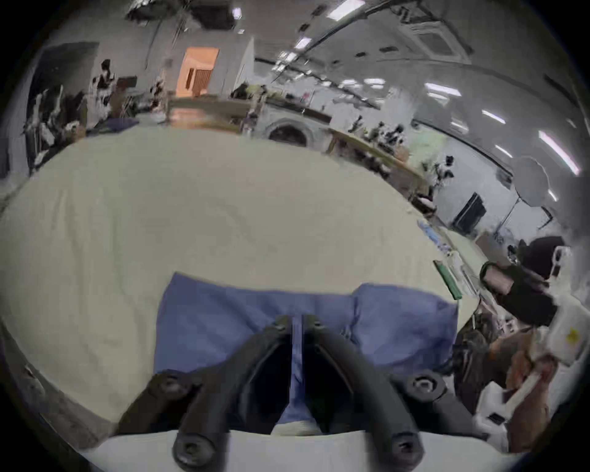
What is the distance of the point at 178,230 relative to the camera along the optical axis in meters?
0.238

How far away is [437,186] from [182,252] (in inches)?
180.75

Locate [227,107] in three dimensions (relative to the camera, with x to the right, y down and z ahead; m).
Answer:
(-0.559, -1.070, 1.123)

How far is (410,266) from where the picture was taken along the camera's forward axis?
393mm

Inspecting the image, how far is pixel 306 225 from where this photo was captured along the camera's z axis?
1.198ft

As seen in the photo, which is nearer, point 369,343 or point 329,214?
point 369,343

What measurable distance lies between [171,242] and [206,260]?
0.065m

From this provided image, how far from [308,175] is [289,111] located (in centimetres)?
94.9

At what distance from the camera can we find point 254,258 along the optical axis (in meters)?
0.255

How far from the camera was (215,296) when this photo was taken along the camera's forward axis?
0.180 metres

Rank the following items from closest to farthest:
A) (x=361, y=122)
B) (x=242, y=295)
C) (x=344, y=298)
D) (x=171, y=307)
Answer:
(x=171, y=307) < (x=242, y=295) < (x=344, y=298) < (x=361, y=122)

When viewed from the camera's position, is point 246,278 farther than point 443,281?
No

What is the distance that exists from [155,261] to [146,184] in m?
0.228

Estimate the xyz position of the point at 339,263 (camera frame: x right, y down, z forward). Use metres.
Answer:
(0.080, 0.049, 0.310)

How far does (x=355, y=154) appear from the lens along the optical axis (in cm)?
505.2

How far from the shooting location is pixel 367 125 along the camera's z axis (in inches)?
221.48

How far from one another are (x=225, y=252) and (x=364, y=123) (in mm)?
7573

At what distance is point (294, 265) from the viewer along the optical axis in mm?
272

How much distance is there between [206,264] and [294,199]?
0.278 metres

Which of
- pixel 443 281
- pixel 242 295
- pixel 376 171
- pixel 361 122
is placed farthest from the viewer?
pixel 361 122

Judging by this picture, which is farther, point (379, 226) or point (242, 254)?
point (379, 226)

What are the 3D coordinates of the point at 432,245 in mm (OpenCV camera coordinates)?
(575, 38, 589)

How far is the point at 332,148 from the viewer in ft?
5.158
